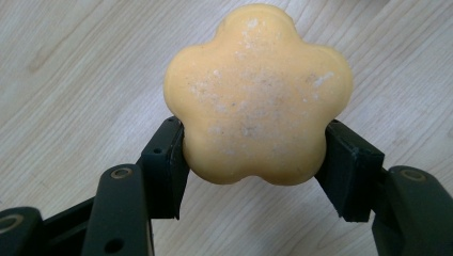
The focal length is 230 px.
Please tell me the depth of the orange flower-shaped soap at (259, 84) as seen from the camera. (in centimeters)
Approximately 6.3 centimeters
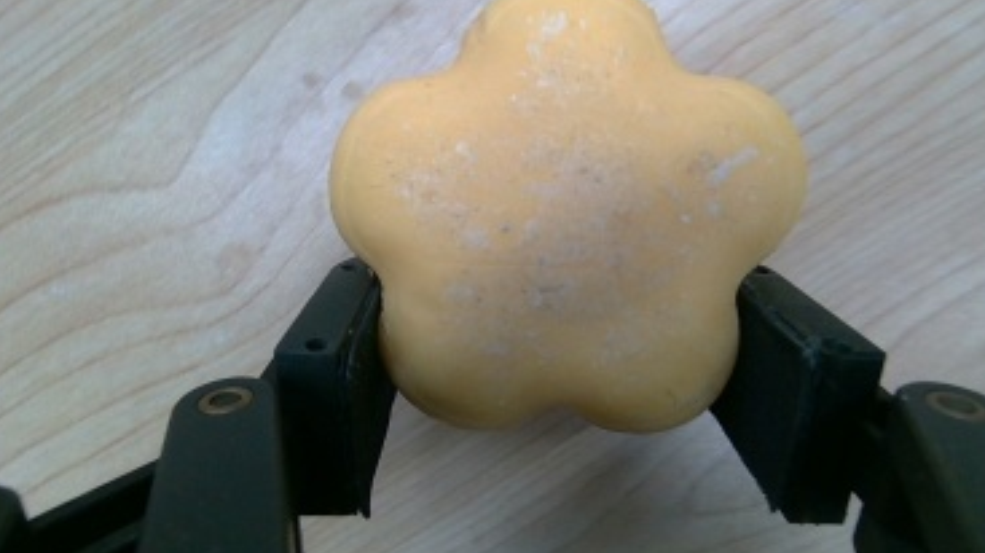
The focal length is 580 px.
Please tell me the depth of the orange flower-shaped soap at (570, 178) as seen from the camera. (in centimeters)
Approximately 6.3 centimeters
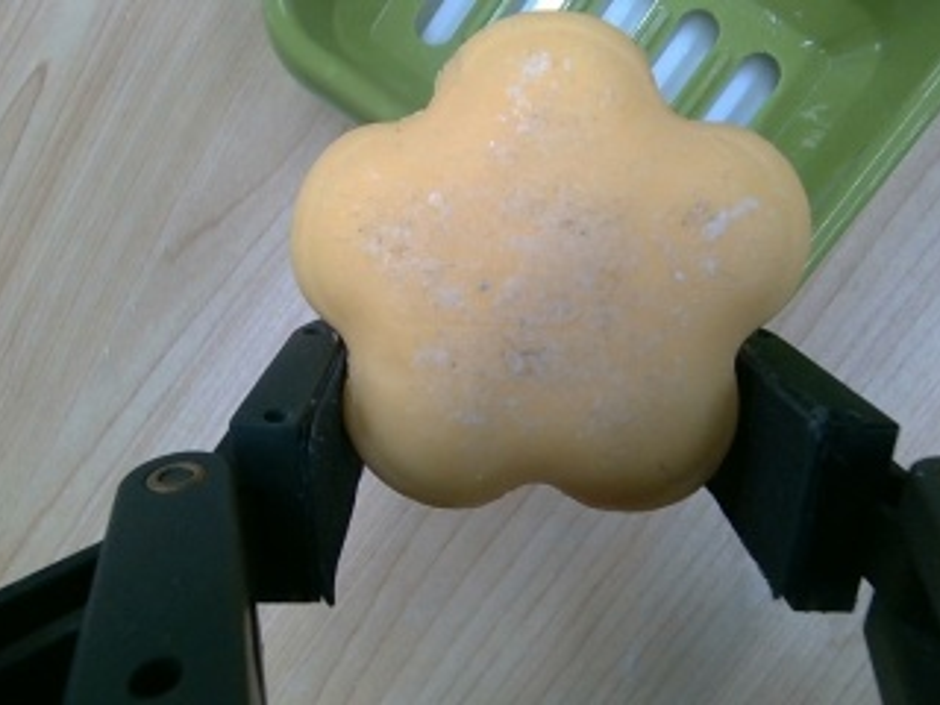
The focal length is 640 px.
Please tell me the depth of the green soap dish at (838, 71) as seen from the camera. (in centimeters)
Approximately 13.8 centimeters
